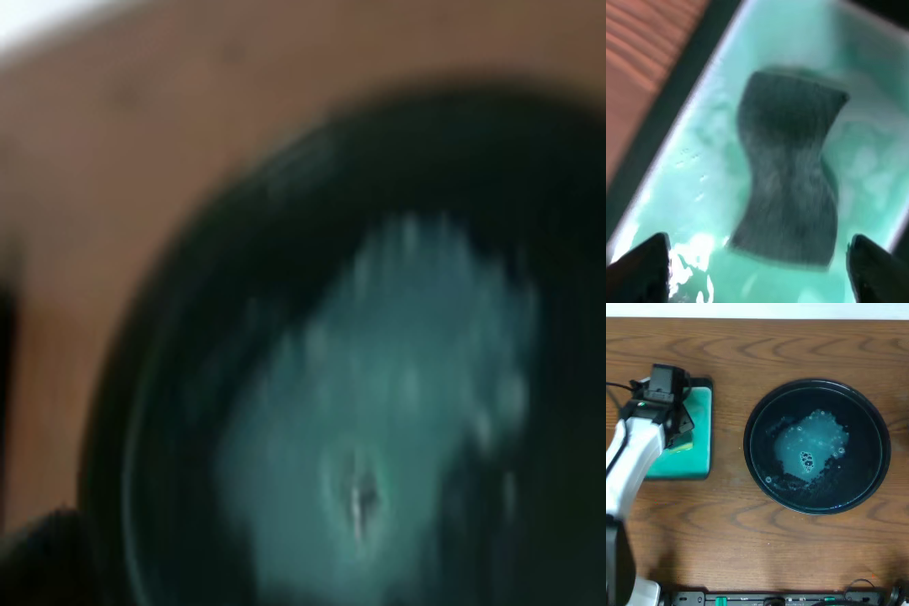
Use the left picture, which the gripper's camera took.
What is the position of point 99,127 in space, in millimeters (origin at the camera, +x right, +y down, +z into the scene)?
(-137, -124, 666)

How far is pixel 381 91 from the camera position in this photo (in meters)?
0.534

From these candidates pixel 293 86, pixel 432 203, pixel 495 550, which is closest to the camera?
pixel 495 550

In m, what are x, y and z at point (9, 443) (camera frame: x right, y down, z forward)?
(-0.170, 0.084, 0.595)

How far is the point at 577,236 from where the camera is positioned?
0.421 metres

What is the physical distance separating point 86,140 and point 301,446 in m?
0.312

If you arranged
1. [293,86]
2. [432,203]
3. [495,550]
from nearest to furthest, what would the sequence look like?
[495,550]
[432,203]
[293,86]

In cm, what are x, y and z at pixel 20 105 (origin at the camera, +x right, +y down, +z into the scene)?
(-20.5, -15.0, 72.9)

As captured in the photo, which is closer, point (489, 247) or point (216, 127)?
point (489, 247)

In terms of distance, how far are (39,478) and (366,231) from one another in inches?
9.56

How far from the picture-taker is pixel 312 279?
505mm

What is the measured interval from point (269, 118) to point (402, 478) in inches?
10.16

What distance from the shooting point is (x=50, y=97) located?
71.2 cm

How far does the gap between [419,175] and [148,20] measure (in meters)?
0.294

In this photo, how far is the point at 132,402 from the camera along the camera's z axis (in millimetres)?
544

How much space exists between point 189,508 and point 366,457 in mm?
106

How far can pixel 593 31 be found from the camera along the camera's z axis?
46.3 centimetres

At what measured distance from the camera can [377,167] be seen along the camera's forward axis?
509 mm

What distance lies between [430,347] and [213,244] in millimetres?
161

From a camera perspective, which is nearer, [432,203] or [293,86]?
[432,203]

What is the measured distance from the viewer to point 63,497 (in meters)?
0.554

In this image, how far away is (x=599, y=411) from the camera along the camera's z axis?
1.261ft

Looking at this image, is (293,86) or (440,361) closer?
(440,361)
